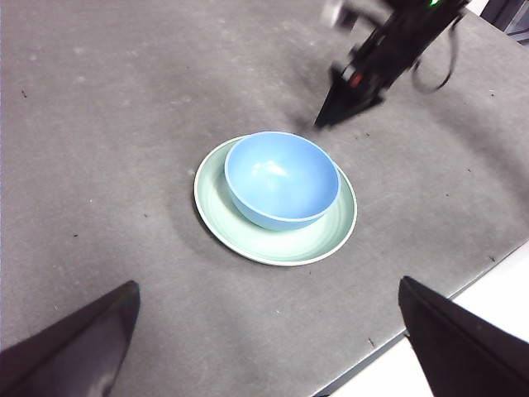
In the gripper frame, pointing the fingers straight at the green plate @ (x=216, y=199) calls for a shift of 0.067 m to the left and 0.090 m down.
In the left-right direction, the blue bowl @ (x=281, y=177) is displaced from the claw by 0.013 m to the right.
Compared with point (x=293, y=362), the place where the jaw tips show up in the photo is higher.
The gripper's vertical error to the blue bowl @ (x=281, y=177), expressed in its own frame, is 0.075 m down.
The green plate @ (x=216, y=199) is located 0.342 m from the end effector's fingertips.
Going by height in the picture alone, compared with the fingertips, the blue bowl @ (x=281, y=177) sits higher.
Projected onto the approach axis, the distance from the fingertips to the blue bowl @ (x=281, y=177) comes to 0.368 m.
